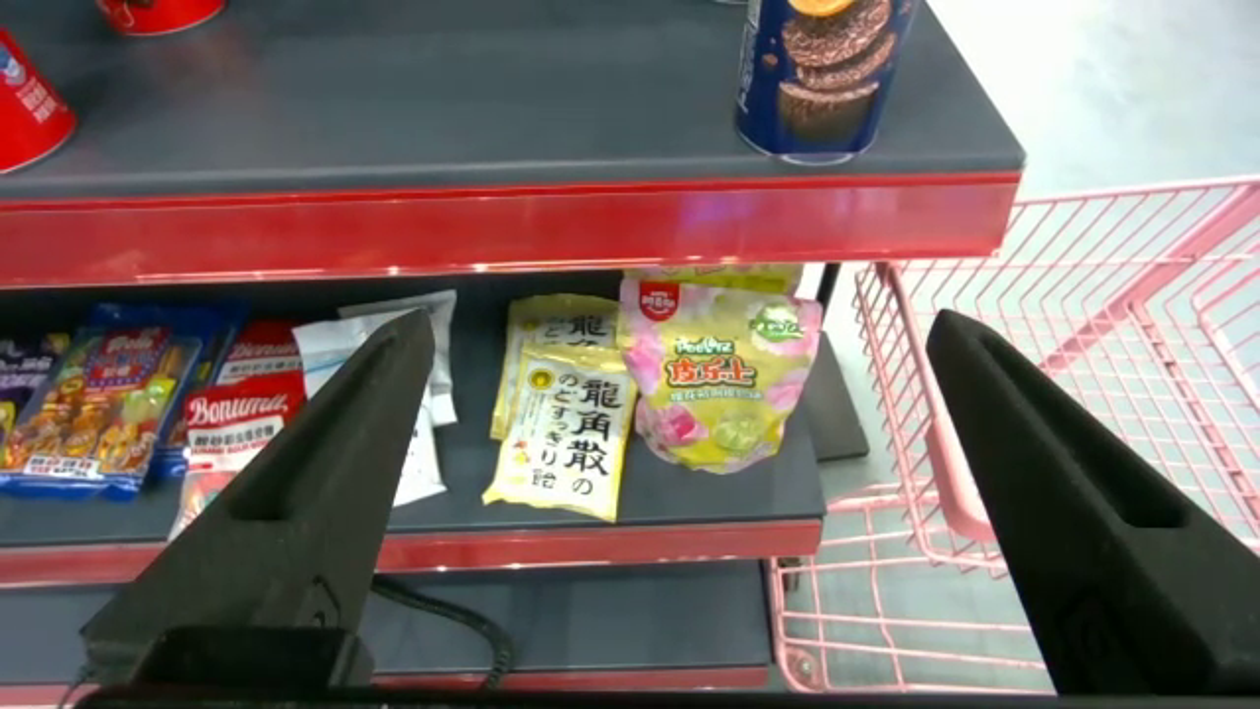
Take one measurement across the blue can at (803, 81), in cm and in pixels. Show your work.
True size ~ 6.1 cm
Edge pixels: (741, 81), (890, 81)
Size in pixels = 890 - 741 = 149 px
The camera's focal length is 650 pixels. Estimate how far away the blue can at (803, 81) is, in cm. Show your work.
Distance from the camera = focal length * true size / size in pixels = 650 * 6.1 / 149 = 26.6 cm
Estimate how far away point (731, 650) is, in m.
0.924
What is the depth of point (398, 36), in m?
0.375
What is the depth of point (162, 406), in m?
0.684
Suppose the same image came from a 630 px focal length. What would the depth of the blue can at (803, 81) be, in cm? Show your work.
Distance from the camera = focal length * true size / size in pixels = 630 * 6.1 / 149 = 25.8 cm
